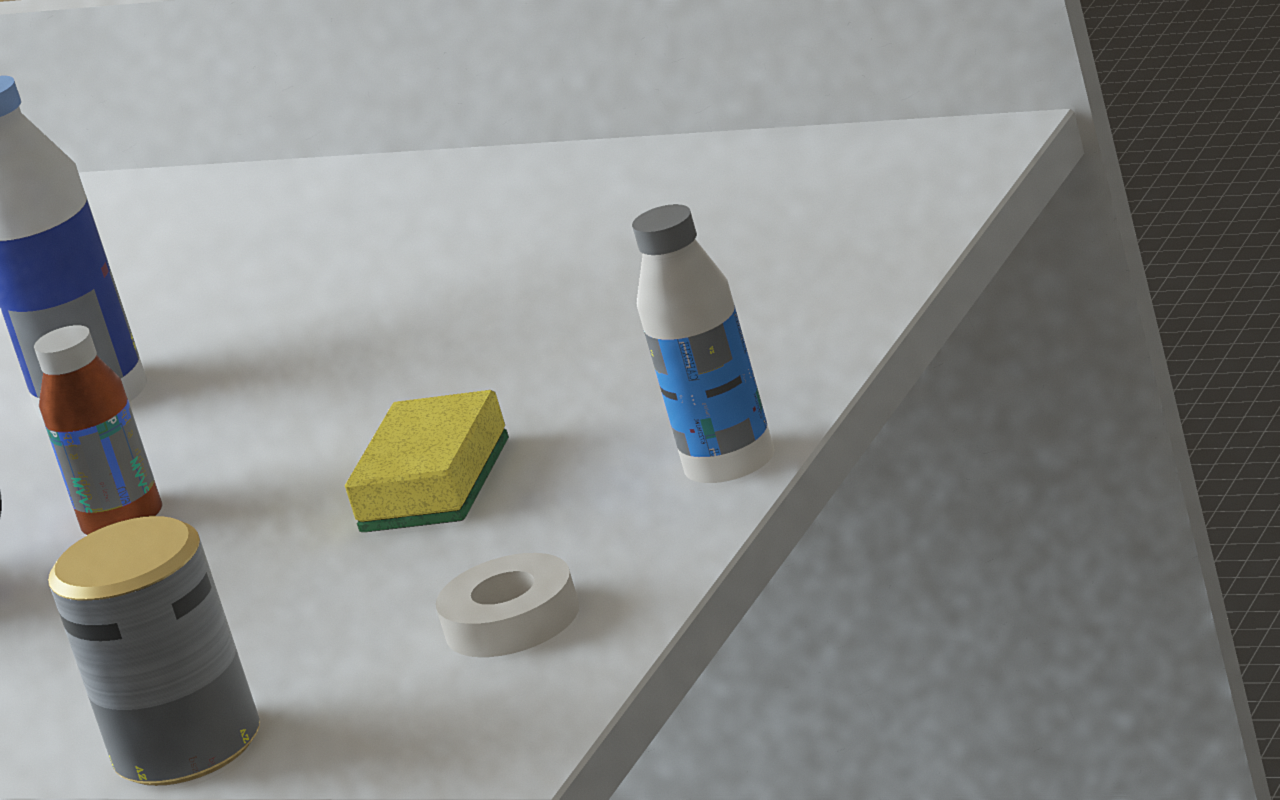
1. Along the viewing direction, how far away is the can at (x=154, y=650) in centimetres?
approx. 247 centimeters
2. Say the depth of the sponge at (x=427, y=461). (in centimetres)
approx. 268 centimeters
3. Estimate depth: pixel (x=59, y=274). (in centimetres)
approx. 288 centimeters
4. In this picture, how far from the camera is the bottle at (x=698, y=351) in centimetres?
approx. 261 centimeters
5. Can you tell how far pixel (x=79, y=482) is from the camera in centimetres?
approx. 276 centimeters
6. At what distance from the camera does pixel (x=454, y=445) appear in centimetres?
approx. 269 centimeters
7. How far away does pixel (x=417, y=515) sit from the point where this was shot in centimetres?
approx. 269 centimeters
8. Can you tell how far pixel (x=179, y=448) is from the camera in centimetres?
approx. 285 centimeters
